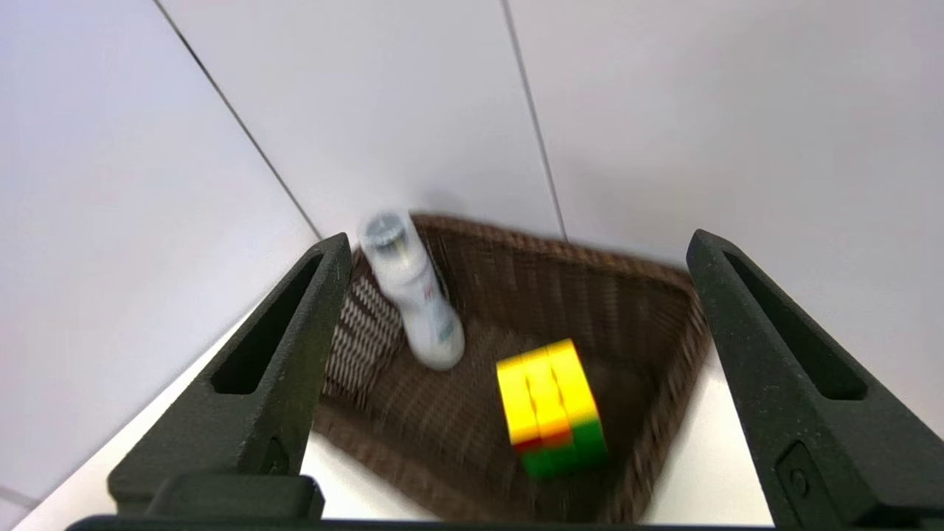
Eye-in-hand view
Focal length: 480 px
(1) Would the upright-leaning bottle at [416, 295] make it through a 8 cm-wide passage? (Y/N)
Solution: Y
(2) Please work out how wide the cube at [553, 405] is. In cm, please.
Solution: About 6 cm.
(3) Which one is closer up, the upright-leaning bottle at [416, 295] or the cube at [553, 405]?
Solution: The cube is the nearer one.
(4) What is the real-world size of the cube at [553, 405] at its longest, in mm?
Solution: Roughly 86 mm.
